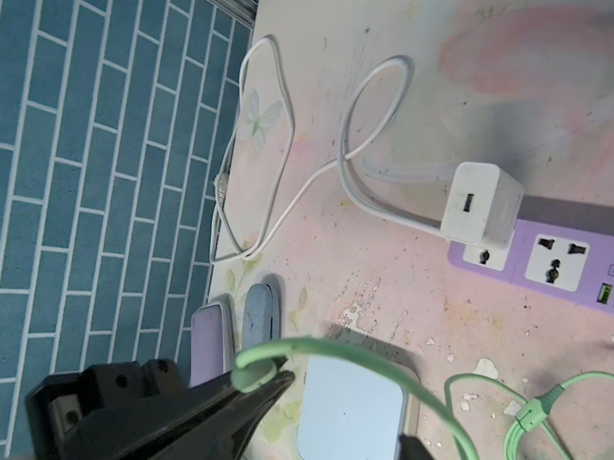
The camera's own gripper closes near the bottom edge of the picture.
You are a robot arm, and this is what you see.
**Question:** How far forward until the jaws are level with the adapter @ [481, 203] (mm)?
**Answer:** 179mm

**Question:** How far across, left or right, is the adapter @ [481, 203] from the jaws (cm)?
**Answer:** right 12.2cm

